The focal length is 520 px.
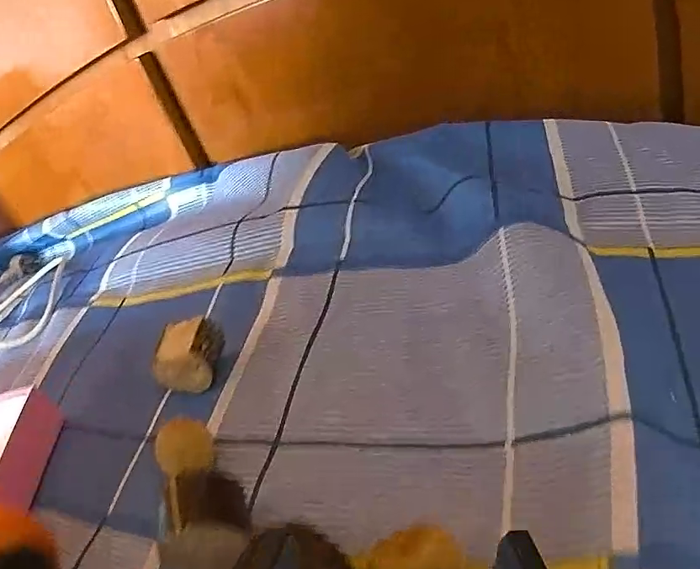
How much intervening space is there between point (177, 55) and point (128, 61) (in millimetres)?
52

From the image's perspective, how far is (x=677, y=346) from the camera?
17.1cm

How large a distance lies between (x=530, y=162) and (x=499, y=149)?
0.081 feet

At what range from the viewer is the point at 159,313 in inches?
12.36

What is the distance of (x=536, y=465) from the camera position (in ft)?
0.490

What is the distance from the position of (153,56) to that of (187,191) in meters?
0.129

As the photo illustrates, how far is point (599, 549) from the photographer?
11.5 cm

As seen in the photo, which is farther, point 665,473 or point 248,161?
point 248,161

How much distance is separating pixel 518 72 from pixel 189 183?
28.9cm

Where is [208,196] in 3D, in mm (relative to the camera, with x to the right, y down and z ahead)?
(-122, -80, 435)

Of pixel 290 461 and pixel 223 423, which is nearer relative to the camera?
pixel 290 461

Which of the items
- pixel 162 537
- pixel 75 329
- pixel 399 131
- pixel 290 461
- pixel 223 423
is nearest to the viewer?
pixel 162 537

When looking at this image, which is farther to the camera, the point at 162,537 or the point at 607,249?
the point at 607,249

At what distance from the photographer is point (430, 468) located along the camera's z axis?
6.58 inches

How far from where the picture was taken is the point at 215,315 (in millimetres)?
288

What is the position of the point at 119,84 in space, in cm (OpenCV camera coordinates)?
(-20.7, -19.0, 41.2)

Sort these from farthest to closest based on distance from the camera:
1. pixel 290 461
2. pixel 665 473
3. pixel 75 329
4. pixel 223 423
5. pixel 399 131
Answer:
pixel 399 131
pixel 75 329
pixel 223 423
pixel 290 461
pixel 665 473

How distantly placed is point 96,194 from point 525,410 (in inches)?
18.89

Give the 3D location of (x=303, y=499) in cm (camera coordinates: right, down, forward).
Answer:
(-1.8, 7.7, 17.5)

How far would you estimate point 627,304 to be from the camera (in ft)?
0.640

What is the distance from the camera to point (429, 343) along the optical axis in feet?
0.701

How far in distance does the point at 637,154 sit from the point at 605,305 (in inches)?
5.73

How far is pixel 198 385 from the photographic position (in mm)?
238
